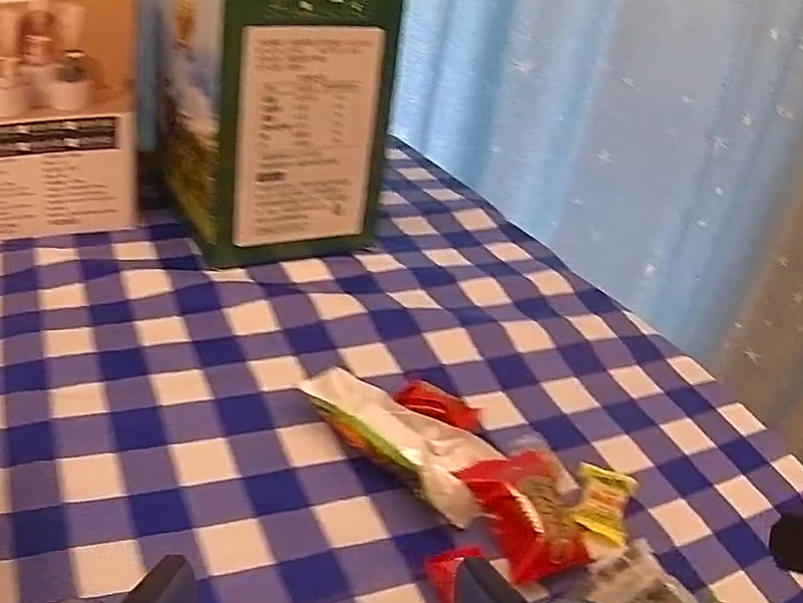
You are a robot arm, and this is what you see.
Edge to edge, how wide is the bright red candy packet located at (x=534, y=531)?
35 millimetres
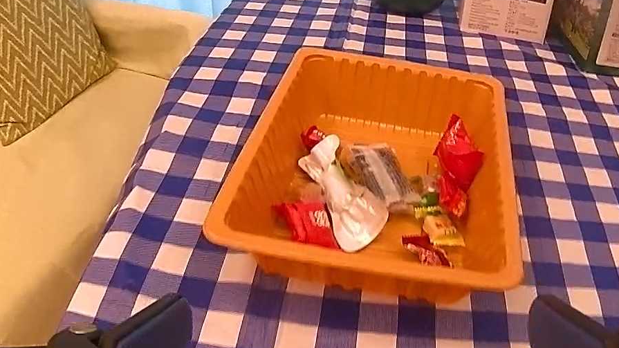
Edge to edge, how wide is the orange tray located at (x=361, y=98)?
214 millimetres
